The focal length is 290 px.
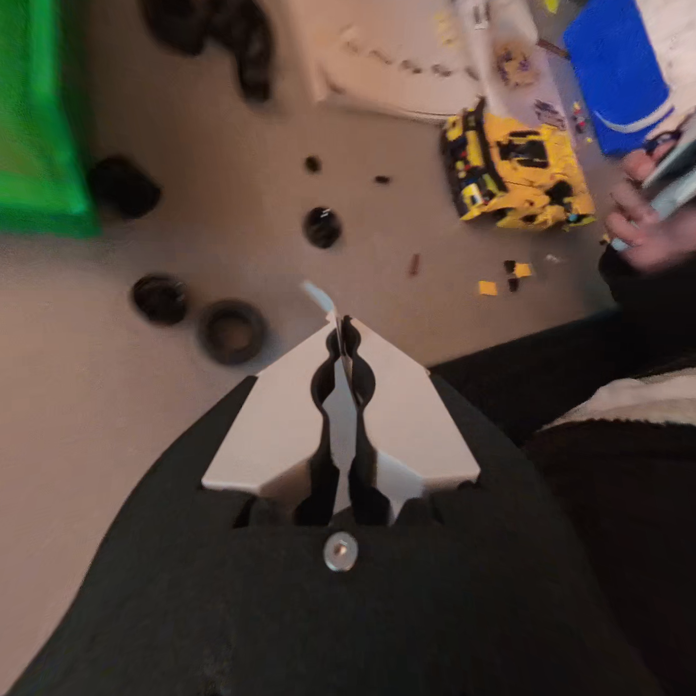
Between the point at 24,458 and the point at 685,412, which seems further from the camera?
the point at 685,412

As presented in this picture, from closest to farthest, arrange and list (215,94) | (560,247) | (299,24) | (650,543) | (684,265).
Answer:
1. (650,543)
2. (215,94)
3. (299,24)
4. (684,265)
5. (560,247)

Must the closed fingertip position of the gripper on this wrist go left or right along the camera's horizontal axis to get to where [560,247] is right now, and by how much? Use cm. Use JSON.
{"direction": "right", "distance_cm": 32.7}

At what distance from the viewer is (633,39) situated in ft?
1.657

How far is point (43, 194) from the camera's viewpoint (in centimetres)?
13.8

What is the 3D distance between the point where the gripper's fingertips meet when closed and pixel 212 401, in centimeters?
11.4

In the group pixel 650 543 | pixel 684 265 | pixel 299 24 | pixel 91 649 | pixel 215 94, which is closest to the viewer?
pixel 91 649

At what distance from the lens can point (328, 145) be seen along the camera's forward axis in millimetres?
282

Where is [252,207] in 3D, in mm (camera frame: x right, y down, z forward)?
(-77, -114, 235)

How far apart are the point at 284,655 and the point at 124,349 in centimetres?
19.6

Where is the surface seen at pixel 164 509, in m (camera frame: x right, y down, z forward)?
(-0.037, 0.033, 0.059)

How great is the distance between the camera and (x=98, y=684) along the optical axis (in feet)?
0.122

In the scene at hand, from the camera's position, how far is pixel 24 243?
0.552 feet

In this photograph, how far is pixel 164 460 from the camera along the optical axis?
0.069m

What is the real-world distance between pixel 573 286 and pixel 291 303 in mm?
447

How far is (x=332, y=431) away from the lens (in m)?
0.233

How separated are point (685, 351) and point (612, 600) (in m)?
0.363

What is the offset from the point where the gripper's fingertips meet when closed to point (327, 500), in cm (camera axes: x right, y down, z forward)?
(-1.5, 12.9, 6.6)

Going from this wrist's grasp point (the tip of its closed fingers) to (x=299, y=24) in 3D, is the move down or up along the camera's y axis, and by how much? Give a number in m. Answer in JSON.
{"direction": "up", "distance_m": 0.298}

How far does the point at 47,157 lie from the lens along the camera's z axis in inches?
6.79

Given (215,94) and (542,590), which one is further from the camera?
(215,94)

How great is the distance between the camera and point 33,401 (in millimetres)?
158

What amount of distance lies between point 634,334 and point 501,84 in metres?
0.436

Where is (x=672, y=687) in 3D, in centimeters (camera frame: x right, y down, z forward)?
(17.0, 17.7, 15.3)

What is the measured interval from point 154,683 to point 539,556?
0.201ft

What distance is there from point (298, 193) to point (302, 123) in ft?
0.244

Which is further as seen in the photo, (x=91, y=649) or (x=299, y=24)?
(x=299, y=24)
